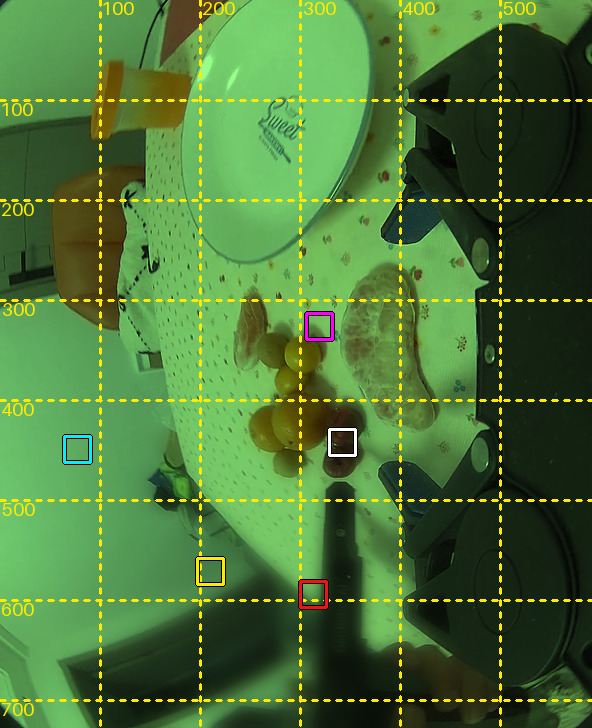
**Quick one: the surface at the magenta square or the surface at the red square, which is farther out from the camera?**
Farther: the surface at the red square

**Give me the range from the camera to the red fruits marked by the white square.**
Somewhere near 21.6 centimeters.

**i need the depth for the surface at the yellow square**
Close to 227.3 centimeters.

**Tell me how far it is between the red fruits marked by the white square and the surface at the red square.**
The distance is about 27.8 centimeters.

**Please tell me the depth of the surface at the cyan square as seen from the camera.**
About 149.7 centimeters.

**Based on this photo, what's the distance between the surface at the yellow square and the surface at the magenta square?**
Around 280.8 centimeters, point to point.

